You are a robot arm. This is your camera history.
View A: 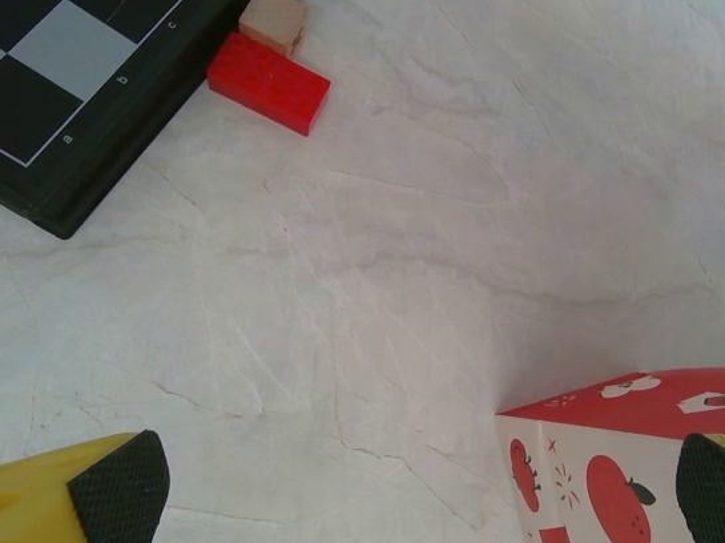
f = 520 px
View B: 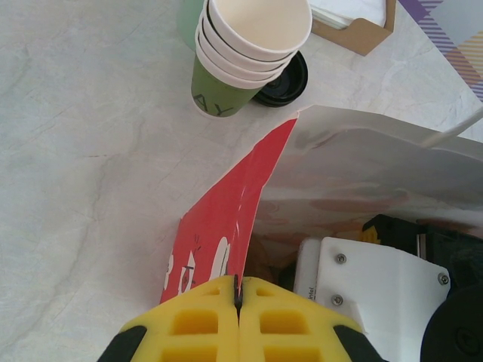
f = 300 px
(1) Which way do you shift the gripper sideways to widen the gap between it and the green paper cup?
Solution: Right
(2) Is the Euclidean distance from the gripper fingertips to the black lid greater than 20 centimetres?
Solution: Yes
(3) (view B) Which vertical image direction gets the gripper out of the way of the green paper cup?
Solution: Down
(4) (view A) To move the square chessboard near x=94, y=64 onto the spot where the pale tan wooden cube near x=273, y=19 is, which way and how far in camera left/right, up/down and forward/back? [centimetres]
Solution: 8 centimetres right, 4 centimetres up, 4 centimetres forward
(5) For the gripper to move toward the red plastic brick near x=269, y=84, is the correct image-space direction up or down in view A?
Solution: Up
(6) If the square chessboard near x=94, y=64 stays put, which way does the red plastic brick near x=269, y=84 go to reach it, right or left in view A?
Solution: Left
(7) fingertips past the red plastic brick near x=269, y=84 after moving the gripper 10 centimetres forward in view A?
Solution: No
